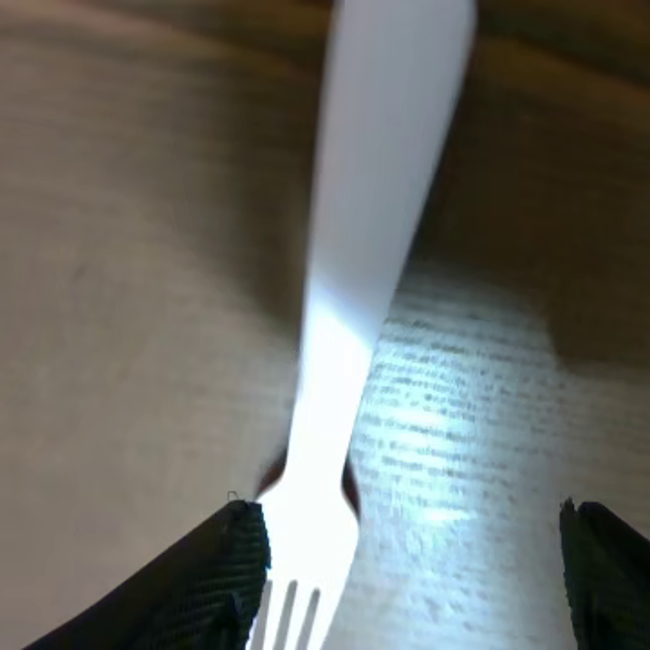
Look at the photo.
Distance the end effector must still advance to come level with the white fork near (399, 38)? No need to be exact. Roughly 4 cm.
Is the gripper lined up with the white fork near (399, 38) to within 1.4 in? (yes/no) no
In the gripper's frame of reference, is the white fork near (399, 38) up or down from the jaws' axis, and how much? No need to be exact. Up by 7 cm.
